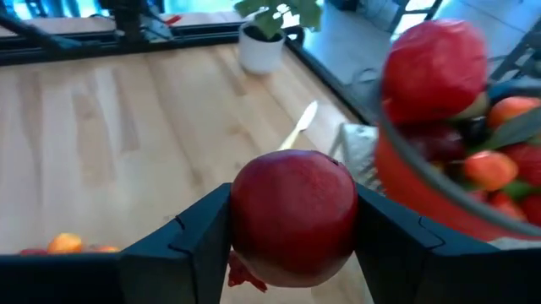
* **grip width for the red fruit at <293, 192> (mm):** 38
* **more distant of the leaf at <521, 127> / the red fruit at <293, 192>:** leaf
